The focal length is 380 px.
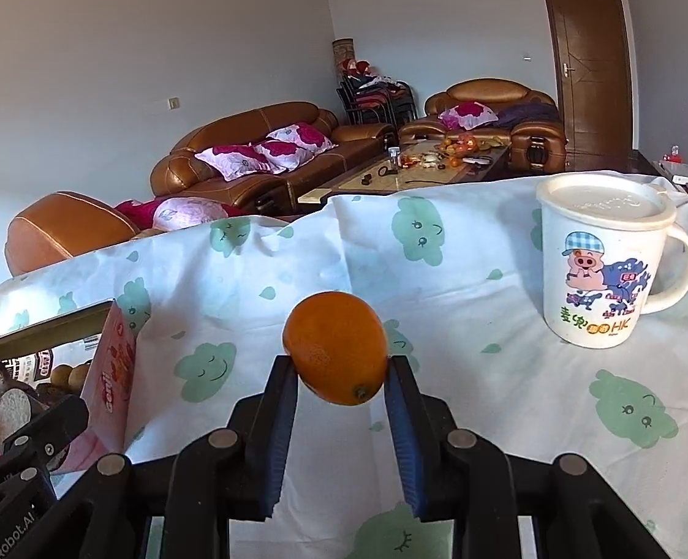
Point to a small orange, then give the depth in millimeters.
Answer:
[334,341], 113 millimeters

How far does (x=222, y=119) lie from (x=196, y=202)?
5.588 ft

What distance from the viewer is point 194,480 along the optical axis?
2.43 inches

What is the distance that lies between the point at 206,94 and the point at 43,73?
1.429 m

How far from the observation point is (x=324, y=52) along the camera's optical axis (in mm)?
3882

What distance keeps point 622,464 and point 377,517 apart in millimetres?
128

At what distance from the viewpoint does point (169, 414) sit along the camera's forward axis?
0.737 ft

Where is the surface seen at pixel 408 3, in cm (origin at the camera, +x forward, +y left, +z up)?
(343.1, -76.4, 315.5)

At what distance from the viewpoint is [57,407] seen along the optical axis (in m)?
0.124

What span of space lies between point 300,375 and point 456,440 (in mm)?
56

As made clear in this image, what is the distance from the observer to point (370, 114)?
12.481 feet

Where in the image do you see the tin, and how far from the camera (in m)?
(46, 329), 0.277 m

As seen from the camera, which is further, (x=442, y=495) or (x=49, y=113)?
(x=49, y=113)

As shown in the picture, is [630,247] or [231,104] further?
[231,104]

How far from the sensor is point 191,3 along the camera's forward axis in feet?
7.802

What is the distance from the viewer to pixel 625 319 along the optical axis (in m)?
0.192

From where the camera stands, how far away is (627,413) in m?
0.160

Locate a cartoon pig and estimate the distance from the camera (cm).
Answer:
(584, 267), 18.8 cm

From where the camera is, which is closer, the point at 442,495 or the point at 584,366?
the point at 442,495

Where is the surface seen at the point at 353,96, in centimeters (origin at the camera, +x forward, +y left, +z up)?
(384.5, -10.9, 203.5)
